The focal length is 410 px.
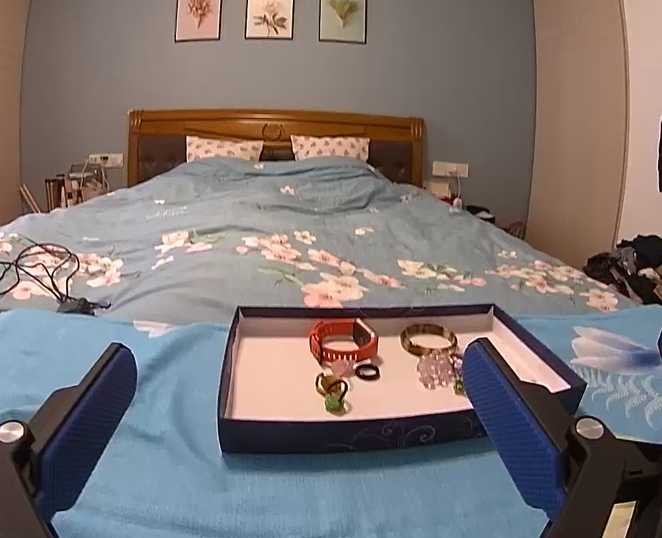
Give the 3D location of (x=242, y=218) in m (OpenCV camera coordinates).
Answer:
(-0.247, -0.139, 1.114)

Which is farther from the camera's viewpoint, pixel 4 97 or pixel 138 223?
pixel 4 97

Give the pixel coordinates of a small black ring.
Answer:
(367, 372)

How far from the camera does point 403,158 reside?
7.716 ft

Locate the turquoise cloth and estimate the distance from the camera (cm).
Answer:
(228, 531), 19.1 cm

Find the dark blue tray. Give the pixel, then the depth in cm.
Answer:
(347,439), 26.3 cm

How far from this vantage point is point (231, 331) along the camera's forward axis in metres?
0.370

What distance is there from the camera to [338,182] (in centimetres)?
197.8

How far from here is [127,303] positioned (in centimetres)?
62.3

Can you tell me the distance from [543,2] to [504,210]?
152.8cm

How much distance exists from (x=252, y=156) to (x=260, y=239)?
1394 mm

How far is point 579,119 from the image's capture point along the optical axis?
6.544ft

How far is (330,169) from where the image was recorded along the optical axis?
2.047 metres

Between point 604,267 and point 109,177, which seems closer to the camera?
point 604,267

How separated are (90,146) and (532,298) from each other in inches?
102.98

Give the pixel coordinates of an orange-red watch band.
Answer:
[342, 339]

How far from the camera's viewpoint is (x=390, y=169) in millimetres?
2336

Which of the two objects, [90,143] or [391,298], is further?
[90,143]

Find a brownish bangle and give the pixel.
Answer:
[428,337]

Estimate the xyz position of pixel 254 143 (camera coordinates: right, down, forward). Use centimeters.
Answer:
(-42.6, -70.8, 219.9)

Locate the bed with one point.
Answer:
(268, 227)

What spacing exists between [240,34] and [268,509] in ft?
8.287

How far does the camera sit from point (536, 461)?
0.228 ft
